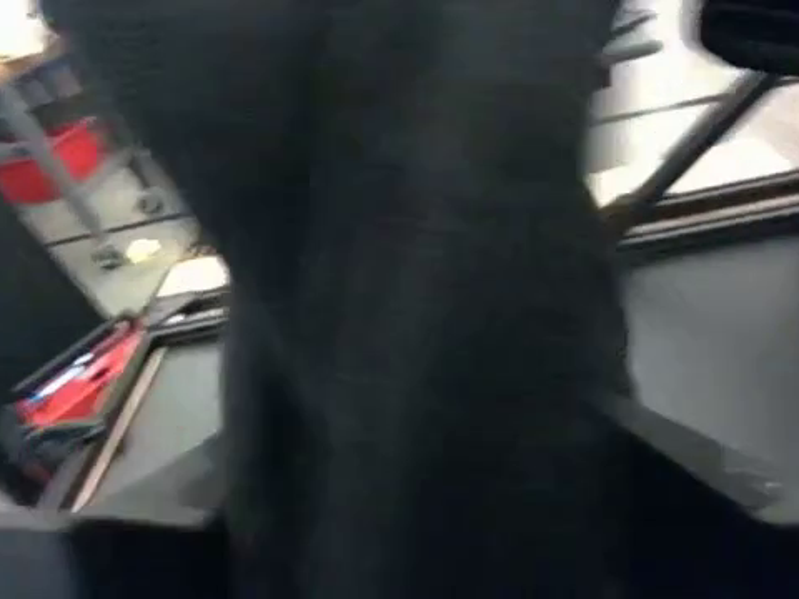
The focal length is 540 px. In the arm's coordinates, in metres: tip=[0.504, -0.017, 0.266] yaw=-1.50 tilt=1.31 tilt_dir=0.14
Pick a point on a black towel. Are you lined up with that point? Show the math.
Black towel: at (423, 300)
Spot straight below the gripper: below the image
Error right in the image ≈ 0.004 m
Error up in the image ≈ -0.025 m (measured parallel to the ground, though from here the point appears above the landing spot)
Image right, in the arm's axes = (cos(yaw), sin(yaw)) = (cos(-1.50), sin(-1.50)) = (0.071, -0.997)
Image up, in the arm's axes = (-sin(yaw), cos(yaw)) = (0.997, 0.071)
Move = error right * image right + error up * image up = 0.004 * (0.071, -0.997) + (-0.025) * (0.997, 0.071) = (-0.025, -0.006) m
New position = tip + move = (0.504, -0.017) + (-0.025, -0.006) = (0.479, -0.023) m
Length of the move = sqrt((-0.025)^2 + (-0.006)^2) = 0.026 m
Lined up (within 0.02 m)? 0.026 >= 0.02, so no
